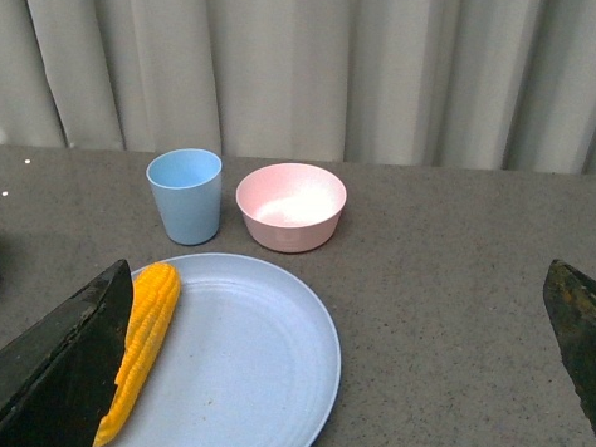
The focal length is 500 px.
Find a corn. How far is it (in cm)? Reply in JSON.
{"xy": [156, 286], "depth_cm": 42.8}
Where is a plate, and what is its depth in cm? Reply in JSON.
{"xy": [243, 381], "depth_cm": 39.3}
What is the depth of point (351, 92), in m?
0.671
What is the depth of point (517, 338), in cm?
43.0
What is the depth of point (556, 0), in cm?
59.0
